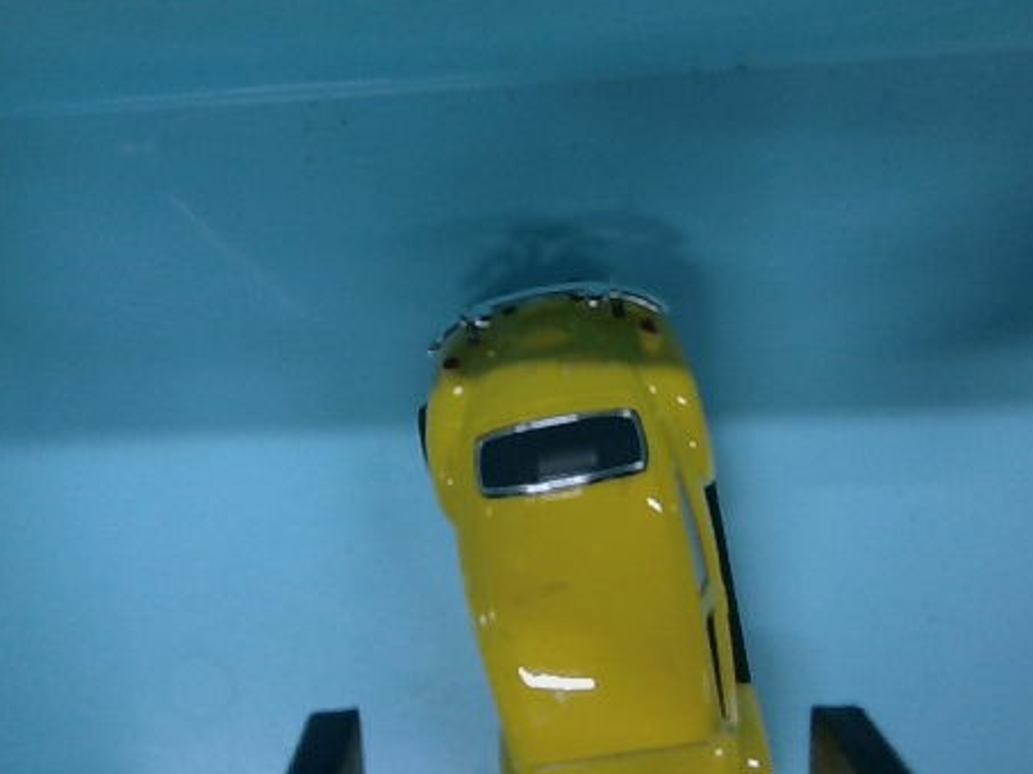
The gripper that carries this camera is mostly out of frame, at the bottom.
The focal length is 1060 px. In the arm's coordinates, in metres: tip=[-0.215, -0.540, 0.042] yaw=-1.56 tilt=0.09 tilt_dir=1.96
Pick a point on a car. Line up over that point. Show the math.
Car: pixel (597, 627)
Spot straight below the gripper: (583, 741)
Gap right in the picture: about 0.002 m
Gap up in the picture: about 0.019 m
Picture right, in the arm's axes = (cos(yaw), sin(yaw)) = (cos(-1.56), sin(-1.56)) = (0.011, -1.000)
Picture up, in the arm's axes = (-sin(yaw), cos(yaw)) = (1.000, 0.011)
Move = gap right * picture right + gap up * picture up = 0.002 * (0.011, -1.000) + 0.019 * (1.000, 0.011) = (0.019, -0.002) m
Goal = tip + move = (-0.215, -0.540) + (0.019, -0.002) = (-0.196, -0.542) m
Distance to move = sqrt(0.019^2 + (-0.002)^2) = 0.019 m
Lined up already (within 0.02 m)? 0.019 < 0.02, so yes
